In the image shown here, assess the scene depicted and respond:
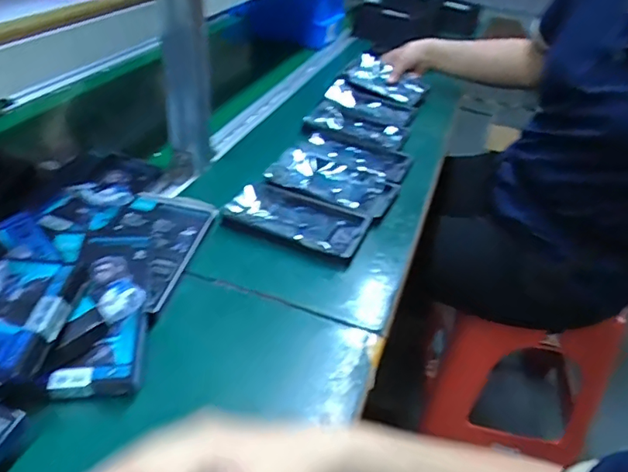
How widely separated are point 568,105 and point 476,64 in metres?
0.39

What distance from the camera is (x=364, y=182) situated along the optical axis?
0.71 m

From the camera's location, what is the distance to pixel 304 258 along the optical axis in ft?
1.90

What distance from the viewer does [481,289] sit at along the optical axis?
2.902 feet

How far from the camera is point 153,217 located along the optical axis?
0.57m

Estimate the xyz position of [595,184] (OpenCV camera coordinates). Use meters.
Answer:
(0.396, -0.073, 0.724)

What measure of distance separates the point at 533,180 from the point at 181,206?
1.881 feet

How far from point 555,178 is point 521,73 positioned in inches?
13.06

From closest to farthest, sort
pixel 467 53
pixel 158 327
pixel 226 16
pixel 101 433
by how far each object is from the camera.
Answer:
1. pixel 101 433
2. pixel 158 327
3. pixel 467 53
4. pixel 226 16

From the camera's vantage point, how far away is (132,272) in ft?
1.56

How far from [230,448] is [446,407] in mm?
889

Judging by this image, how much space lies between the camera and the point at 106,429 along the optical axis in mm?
390

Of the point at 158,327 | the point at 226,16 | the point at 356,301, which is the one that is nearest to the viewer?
the point at 158,327

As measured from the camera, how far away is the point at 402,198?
0.68 m

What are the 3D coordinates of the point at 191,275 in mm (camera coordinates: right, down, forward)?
(-125, 41, 524)

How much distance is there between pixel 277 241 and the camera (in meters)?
0.59

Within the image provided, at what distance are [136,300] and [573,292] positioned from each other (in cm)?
68.3

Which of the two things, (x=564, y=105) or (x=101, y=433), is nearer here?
(x=101, y=433)

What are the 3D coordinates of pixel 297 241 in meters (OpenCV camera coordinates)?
(-0.019, 0.007, 0.586)

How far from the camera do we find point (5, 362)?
356mm

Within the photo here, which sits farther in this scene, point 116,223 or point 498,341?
point 498,341

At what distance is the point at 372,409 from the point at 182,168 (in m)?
0.73

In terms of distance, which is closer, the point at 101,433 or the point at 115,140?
the point at 101,433
